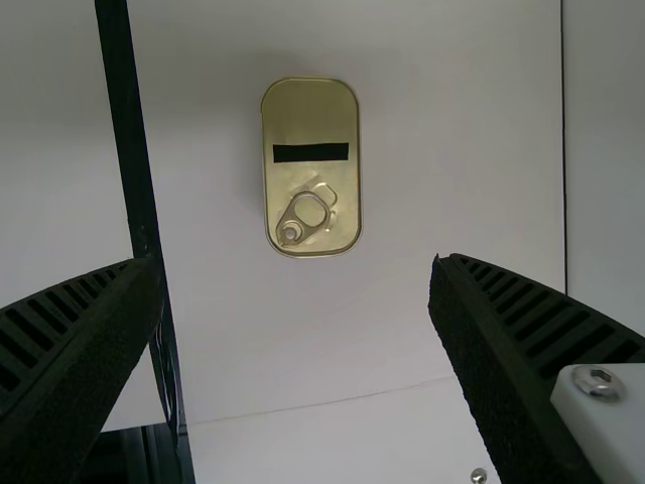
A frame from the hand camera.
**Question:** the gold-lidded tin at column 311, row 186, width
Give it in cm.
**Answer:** Close to 6 centimetres.

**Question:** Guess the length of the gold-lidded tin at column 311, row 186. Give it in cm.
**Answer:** Roughly 10 centimetres at its longest.

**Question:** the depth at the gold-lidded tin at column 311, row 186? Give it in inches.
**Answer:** Around 9 inches.

